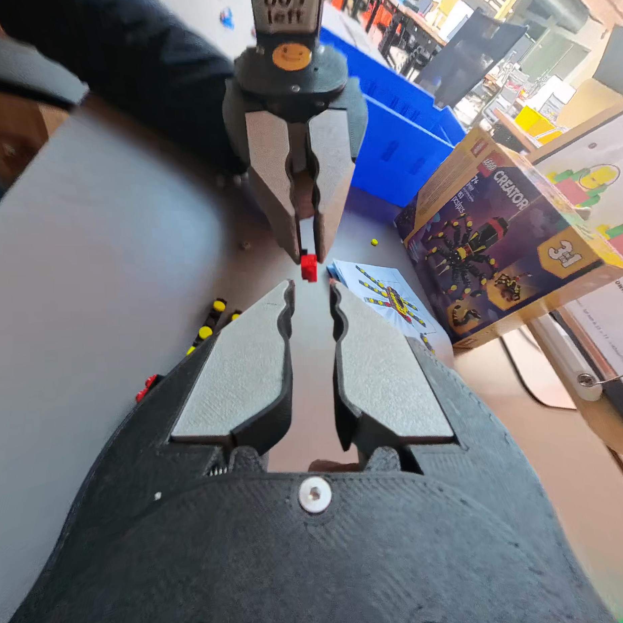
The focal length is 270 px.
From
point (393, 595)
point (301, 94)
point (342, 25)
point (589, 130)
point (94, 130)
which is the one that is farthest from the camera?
point (342, 25)

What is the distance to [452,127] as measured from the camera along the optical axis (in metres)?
0.452

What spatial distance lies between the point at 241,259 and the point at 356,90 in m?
0.149

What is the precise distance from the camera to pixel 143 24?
0.217 m

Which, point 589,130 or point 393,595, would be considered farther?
point 589,130

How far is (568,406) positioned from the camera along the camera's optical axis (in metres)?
0.318

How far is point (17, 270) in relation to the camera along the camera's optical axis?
0.162 metres

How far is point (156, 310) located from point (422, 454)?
0.183 m

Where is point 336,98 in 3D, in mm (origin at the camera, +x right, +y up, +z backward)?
(16, 138, -174)

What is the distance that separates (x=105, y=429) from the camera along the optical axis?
0.142 metres

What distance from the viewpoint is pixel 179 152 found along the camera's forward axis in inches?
10.69

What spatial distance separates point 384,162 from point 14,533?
44.0cm

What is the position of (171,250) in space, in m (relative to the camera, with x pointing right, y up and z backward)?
(-0.110, 0.048, -0.213)

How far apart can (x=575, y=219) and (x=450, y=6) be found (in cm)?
629.1

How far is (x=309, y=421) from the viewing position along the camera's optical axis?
188 millimetres

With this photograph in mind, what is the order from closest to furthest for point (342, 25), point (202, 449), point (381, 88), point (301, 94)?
point (202, 449)
point (301, 94)
point (381, 88)
point (342, 25)

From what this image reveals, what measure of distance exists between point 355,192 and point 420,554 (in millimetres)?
406

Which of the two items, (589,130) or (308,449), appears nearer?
(308,449)

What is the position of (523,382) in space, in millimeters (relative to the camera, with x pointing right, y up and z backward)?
(246, -82, -314)

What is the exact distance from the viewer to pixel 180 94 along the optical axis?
0.786ft

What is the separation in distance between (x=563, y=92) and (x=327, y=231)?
16.862ft

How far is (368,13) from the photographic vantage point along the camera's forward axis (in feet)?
14.289

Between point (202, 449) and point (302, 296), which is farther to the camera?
point (302, 296)
